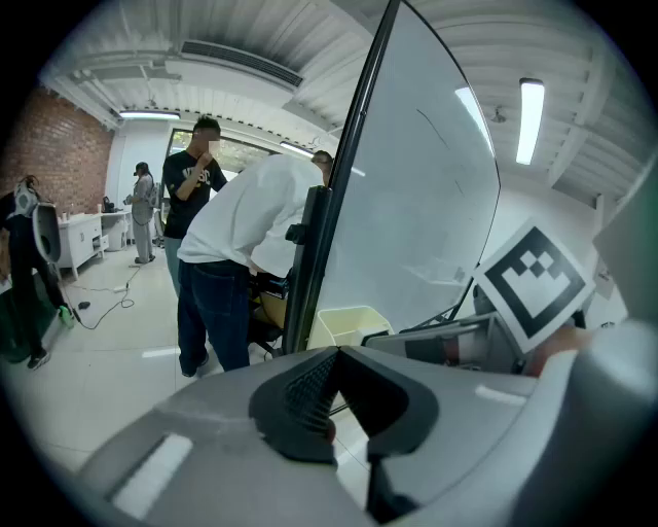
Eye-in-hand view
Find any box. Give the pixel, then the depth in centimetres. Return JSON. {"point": [344, 325], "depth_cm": 25.9}
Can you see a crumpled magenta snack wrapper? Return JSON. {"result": false}
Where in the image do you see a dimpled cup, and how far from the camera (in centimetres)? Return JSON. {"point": null, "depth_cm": null}
